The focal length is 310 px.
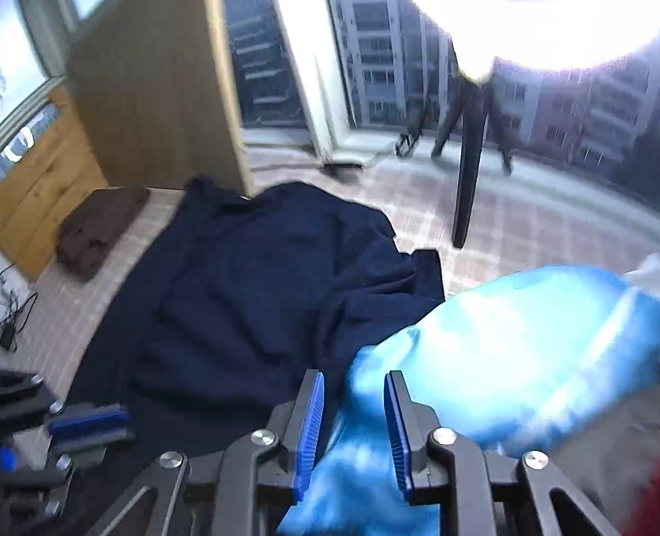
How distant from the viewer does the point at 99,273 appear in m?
0.424

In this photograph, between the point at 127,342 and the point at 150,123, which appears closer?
the point at 127,342

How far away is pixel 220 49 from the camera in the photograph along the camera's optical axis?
28.8 cm

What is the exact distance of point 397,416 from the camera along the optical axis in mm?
80

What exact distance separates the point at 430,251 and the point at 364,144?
0.233 meters

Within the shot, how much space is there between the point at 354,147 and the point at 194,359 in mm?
369

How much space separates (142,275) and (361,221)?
0.288m

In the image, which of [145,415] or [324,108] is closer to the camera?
[145,415]

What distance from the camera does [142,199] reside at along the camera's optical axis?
508mm

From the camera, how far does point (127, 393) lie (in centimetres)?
26.0

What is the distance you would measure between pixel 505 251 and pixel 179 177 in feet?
1.686

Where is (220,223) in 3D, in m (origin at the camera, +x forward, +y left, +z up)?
(0.390, 0.144, 0.060)

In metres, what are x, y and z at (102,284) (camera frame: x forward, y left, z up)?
(0.404, 0.369, -0.017)

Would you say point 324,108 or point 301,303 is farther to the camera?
point 324,108

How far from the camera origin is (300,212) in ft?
1.225

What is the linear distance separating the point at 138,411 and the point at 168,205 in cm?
35.2

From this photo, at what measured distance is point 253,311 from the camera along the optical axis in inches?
11.54

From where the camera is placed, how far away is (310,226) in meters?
0.356

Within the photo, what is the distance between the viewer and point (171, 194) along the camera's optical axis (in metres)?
0.500

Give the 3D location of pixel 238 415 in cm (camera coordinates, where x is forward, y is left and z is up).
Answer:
(23.9, 8.2, -12.5)

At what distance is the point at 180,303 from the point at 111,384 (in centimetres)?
13.1
